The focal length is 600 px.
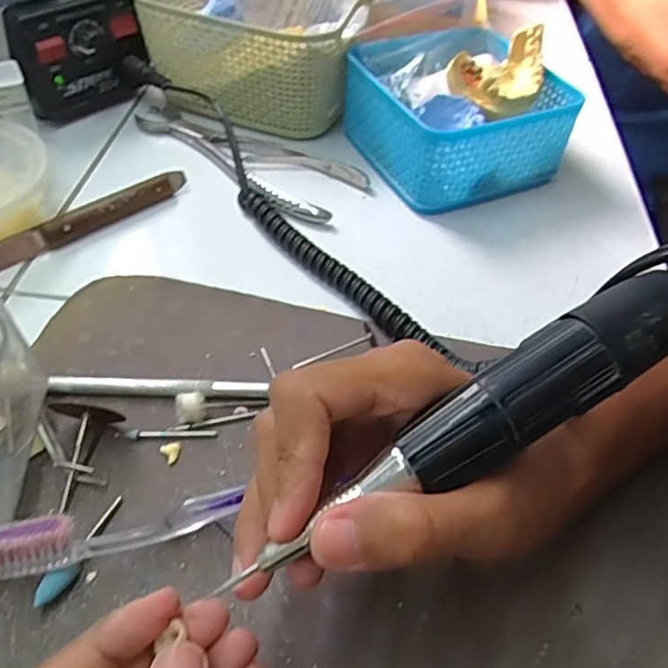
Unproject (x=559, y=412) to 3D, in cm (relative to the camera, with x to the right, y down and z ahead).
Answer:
(6.9, 2.4, 18.3)

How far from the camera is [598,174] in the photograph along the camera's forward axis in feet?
1.513

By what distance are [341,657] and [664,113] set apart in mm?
920

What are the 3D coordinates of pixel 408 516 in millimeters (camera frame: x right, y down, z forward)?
(20, 50, 164)

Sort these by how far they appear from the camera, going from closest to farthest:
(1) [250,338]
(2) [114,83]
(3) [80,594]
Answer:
(3) [80,594]
(1) [250,338]
(2) [114,83]

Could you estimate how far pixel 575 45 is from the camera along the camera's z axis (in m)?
0.694

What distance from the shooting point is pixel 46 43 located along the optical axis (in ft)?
1.384

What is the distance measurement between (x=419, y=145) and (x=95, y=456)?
0.263 metres

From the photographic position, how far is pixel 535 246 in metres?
0.406

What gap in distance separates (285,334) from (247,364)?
1.15 inches

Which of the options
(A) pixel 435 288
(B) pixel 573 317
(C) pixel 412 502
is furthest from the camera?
(A) pixel 435 288

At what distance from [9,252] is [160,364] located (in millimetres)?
132

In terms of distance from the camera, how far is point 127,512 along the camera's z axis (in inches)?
10.23

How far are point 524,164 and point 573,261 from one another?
0.080 m

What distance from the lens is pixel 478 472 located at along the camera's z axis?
7.06 inches

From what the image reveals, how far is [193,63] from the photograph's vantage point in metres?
0.444

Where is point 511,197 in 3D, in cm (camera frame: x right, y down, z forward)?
(12.7, -9.8, 43.3)

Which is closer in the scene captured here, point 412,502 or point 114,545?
point 412,502

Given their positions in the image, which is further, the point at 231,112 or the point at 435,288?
the point at 231,112

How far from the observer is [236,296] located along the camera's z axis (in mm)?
348

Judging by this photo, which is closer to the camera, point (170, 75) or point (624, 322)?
point (624, 322)

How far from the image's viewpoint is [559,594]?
244 mm

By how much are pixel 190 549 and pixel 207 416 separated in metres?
0.064
